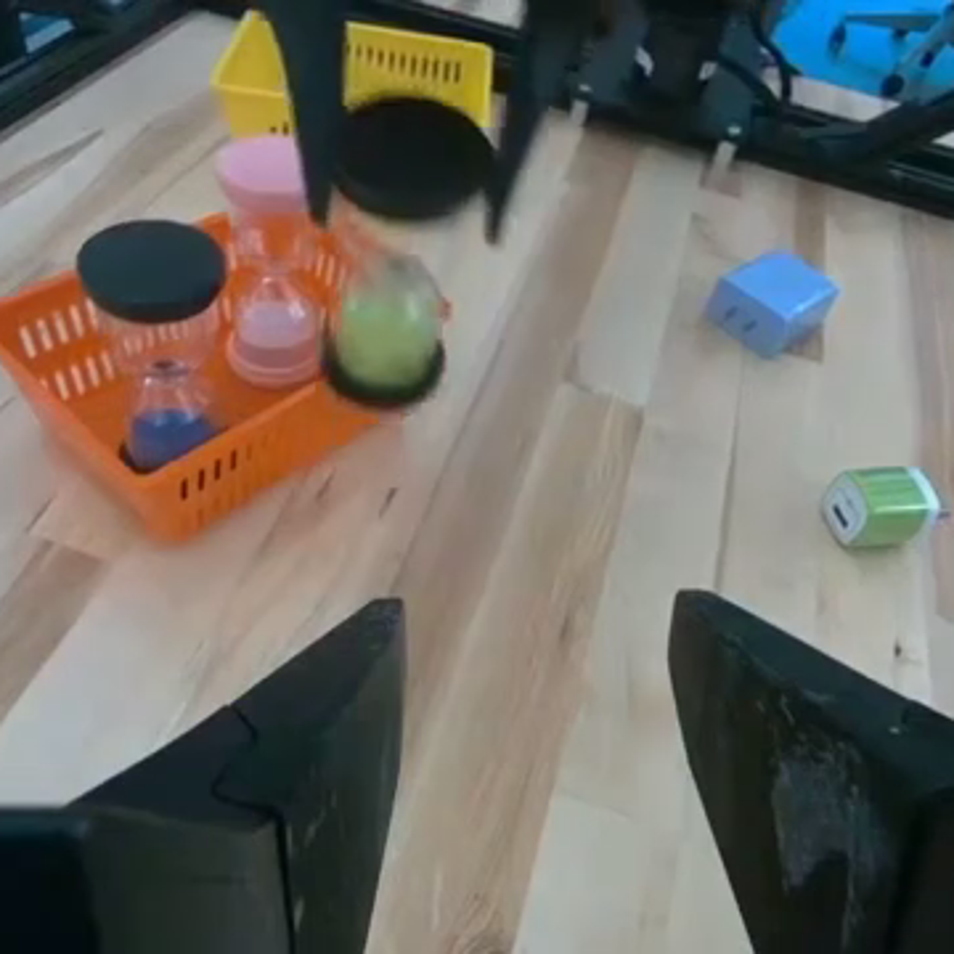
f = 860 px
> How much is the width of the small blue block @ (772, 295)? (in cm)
About 5.5 cm
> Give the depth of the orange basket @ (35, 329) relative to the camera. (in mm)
About 329 mm
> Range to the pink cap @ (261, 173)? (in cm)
About 32.6 cm
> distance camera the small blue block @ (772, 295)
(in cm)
About 45.1 cm
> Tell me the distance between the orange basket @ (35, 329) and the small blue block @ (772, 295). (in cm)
About 35.1 cm
